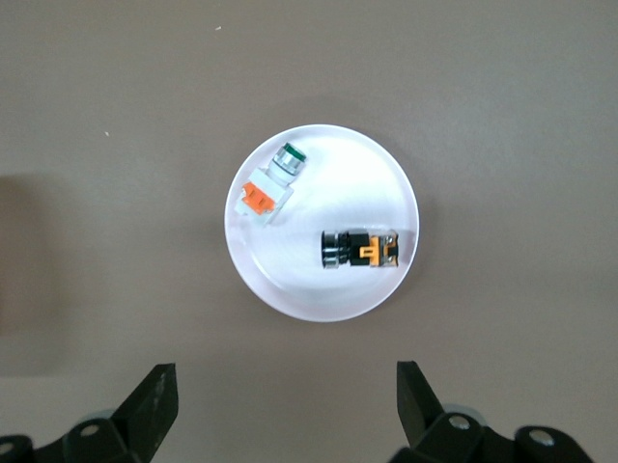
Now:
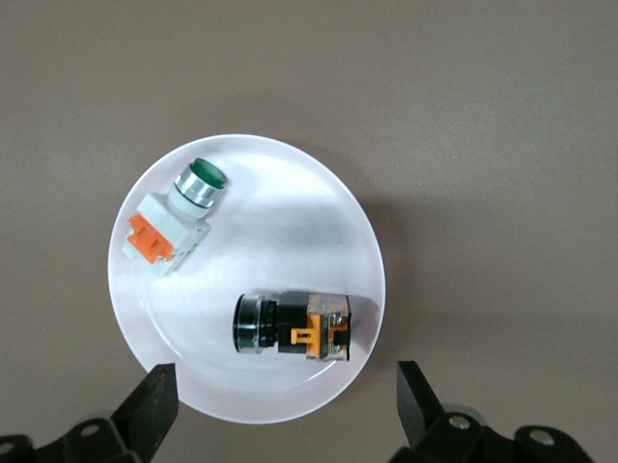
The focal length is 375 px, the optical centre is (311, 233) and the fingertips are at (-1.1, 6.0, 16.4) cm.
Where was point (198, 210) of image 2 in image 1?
[290, 177]
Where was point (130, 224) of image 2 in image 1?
[244, 189]
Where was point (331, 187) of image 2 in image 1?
[379, 156]
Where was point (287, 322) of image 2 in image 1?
[357, 243]
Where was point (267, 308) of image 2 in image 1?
[342, 236]
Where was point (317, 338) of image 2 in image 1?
[376, 252]
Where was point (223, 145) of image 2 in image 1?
[303, 133]
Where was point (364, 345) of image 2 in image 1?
[405, 261]
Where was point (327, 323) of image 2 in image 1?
[383, 242]
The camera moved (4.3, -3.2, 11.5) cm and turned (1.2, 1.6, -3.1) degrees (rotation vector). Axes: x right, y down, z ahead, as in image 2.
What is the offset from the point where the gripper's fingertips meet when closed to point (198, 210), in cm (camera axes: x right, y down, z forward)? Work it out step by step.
In image 1: (290, 177)
Lens distortion: small
With the camera's turn undone = (290, 177) rotated by (-1.2, -1.6, 3.1) degrees = (282, 184)
Shift in x = 282 − 198 = 84 px
Pixels from centre = 282 − 311 = -29 px
Depth = (focal length × move right − pixels from centre × move ahead) ÷ shift = (375 × 4.3 − (-29) × 11.5) ÷ 84 = (1612.5 − (-333.5)) ÷ 84 = 1946 ÷ 84 = 23.2 cm
Right of the camera = (x − centre x) × depth ÷ focal length = (198 − 311) × 23.2 ÷ 375 = -7.0 cm
Down from the camera = (y − centre y) × depth ÷ focal length = (210 − 233) × 23.2 ÷ 375 = -1.4 cm
Offset = (right, down, depth) − fingertips = (-7.0, -1.4, 23.2) − (-1.1, 6.0, 16.4) = (-5.9, -7.4, 6.8) cm
Would closing now pinch that exact spot? no
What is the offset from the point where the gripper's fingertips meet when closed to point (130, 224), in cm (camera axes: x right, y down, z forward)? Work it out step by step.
In image 1: (244, 189)
Lens distortion: small
With the camera's turn undone = (244, 189) rotated by (-1.2, -1.6, 3.1) degrees = (236, 193)
Shift in x = 236 − 130 = 106 px
Pixels from centre = 236 − 311 = -75 px
Depth = (focal length × move right − pixels from centre × move ahead) ÷ shift = (375 × 4.3 − (-75) × 11.5) ÷ 106 = (1612.5 − (-862.5)) ÷ 106 = 2475 ÷ 106 = 23.3 cm
Right of the camera = (x − centre x) × depth ÷ focal length = (130 − 311) × 23.3 ÷ 375 = -11.2 cm
Down from the camera = (y − centre y) × depth ÷ focal length = (224 − 233) × 23.3 ÷ 375 = -0.6 cm
Offset = (right, down, depth) − fingertips = (-11.2, -0.6, 23.3) − (-1.1, 6.0, 16.4) = (-10.1, -6.6, 6.9) cm
Would closing now pinch that exact spot? no
